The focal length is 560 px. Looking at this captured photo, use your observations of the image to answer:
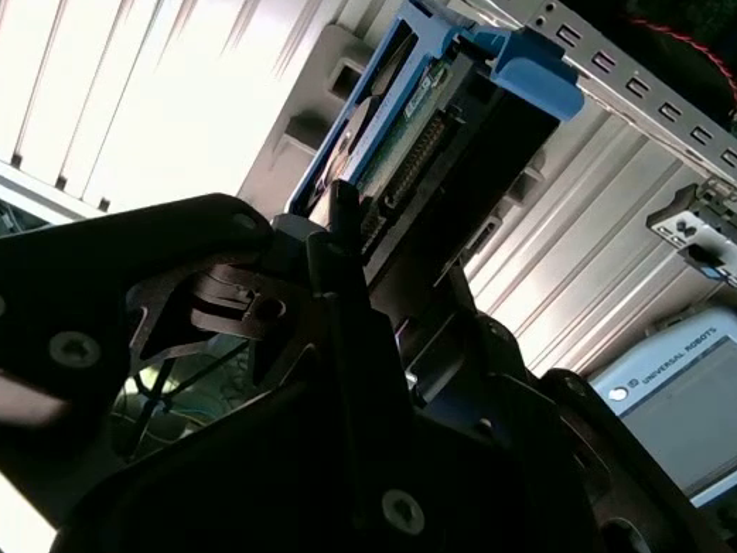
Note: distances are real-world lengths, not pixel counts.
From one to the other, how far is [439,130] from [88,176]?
0.434 metres

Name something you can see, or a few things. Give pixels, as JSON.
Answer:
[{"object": "disk", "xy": [406, 153]}]

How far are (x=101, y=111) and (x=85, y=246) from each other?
0.422m

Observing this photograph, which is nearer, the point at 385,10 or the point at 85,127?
the point at 385,10

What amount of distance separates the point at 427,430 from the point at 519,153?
68mm

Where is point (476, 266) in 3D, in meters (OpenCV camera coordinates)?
(0.099, -0.009, 0.525)

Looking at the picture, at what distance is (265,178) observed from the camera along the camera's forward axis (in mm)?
469

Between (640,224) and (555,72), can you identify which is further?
(640,224)

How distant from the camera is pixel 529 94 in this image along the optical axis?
11.5 cm

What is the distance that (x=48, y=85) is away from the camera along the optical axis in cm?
43.3

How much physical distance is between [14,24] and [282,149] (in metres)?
0.222

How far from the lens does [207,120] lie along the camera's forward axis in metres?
0.451

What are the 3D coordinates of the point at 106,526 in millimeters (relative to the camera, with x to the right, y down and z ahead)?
(-27, 26, 56)

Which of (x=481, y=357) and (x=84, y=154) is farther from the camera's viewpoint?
(x=84, y=154)

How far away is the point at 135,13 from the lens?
1.340 ft

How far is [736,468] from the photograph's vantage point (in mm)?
628

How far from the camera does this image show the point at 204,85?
0.437 metres

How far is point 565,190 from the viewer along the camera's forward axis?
0.488 meters
